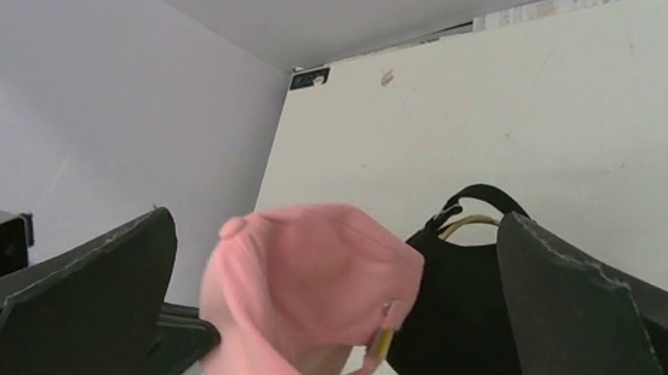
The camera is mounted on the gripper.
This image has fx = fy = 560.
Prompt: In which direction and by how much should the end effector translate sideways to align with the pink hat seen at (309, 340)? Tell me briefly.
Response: About 2.3 centimetres left, I think.

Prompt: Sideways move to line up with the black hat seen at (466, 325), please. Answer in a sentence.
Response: It's 8.2 centimetres right.

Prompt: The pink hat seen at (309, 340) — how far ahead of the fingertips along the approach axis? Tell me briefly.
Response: Roughly 4.3 centimetres.

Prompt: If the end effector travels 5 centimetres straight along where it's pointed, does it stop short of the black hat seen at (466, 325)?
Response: Yes

